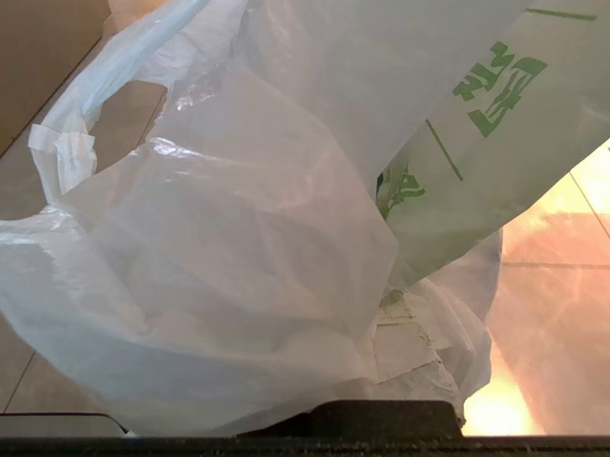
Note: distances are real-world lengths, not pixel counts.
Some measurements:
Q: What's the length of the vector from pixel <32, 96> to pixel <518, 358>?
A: 155.7cm
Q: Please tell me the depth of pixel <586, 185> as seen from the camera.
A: 109.4cm
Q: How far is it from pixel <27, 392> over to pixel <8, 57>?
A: 103.4cm
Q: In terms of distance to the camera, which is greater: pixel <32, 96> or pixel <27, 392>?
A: pixel <32, 96>
